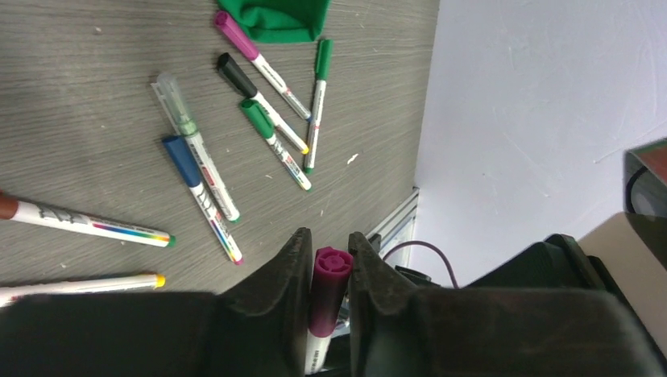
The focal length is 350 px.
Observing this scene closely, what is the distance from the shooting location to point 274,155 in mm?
341

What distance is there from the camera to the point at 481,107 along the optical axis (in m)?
0.66

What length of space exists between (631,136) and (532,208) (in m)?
0.20

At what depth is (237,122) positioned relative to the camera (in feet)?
0.95

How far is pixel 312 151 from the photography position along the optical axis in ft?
1.25

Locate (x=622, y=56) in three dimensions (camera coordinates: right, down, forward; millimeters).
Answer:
(439, -200, 525)

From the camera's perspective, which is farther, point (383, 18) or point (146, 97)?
point (383, 18)

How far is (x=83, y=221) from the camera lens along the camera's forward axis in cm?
19.7

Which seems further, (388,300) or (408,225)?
(408,225)

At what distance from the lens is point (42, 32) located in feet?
0.56

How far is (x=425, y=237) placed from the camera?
831 millimetres

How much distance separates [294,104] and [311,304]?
0.826ft

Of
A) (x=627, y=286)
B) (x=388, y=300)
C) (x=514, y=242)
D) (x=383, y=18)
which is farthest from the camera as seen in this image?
(x=514, y=242)

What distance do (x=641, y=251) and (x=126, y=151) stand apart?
263 millimetres

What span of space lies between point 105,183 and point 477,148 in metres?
0.65

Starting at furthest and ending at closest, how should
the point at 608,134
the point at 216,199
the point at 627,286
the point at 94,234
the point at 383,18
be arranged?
1. the point at 608,134
2. the point at 383,18
3. the point at 216,199
4. the point at 94,234
5. the point at 627,286

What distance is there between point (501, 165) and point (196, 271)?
0.60m

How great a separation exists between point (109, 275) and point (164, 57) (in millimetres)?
148

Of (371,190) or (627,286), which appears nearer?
(627,286)

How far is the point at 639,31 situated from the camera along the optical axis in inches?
19.91

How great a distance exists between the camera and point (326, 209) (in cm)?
45.8

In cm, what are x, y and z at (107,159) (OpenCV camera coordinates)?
(-13.7, -1.8, 21.0)

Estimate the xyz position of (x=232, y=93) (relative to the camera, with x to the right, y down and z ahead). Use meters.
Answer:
(-0.080, -0.075, 0.277)
